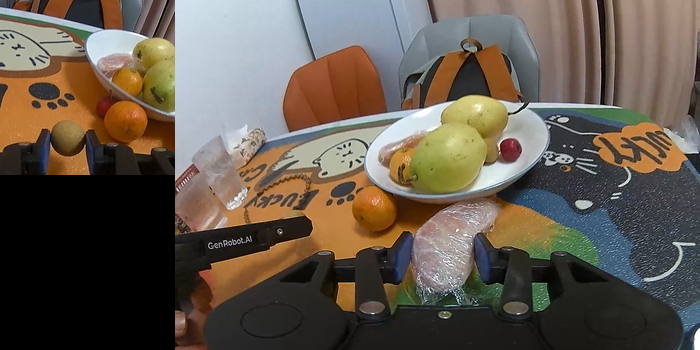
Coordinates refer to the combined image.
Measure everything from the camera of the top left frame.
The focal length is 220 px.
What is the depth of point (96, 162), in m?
0.10
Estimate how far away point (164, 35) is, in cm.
156.1
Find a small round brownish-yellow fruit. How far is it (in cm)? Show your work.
Pixel: (68, 136)
Edges: (67, 156), (68, 120)
Size in pixels = sqrt((68 - 67)^2 + (156 - 120)^2) = 36 px
Actual size ≈ 2.5 cm
Depth = focal length * actual size / size in pixels = 220 * 2.5 / 36 = 15.3 cm
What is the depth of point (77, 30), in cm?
42.0
